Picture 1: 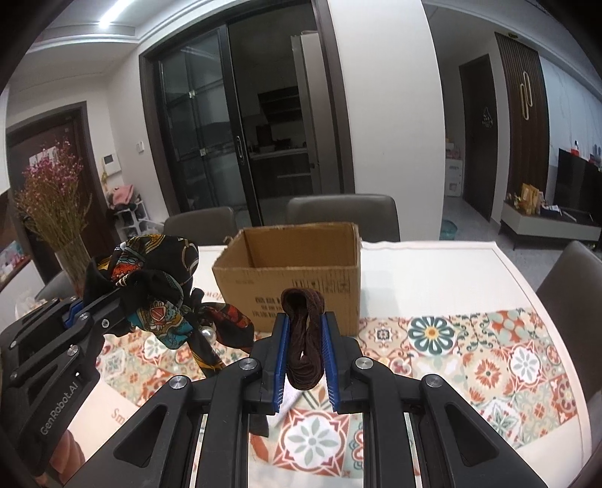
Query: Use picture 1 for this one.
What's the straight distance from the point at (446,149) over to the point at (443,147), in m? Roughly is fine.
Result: 2.4 metres
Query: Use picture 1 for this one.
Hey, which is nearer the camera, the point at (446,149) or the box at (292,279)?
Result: the box at (292,279)
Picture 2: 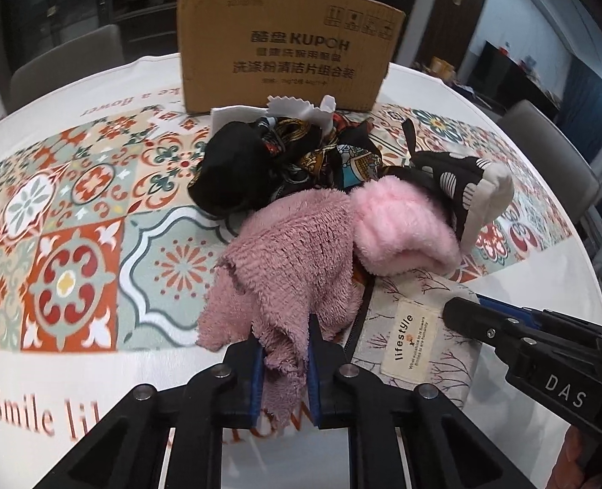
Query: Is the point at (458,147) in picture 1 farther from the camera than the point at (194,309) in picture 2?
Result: yes
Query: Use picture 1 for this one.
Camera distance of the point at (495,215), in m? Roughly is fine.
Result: 2.0 metres
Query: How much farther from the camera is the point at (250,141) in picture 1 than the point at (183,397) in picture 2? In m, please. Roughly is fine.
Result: 3.3 metres
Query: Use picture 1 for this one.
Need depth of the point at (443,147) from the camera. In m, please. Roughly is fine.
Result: 1.1 metres
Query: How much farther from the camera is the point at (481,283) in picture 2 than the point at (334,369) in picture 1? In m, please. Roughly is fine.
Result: 0.1 metres
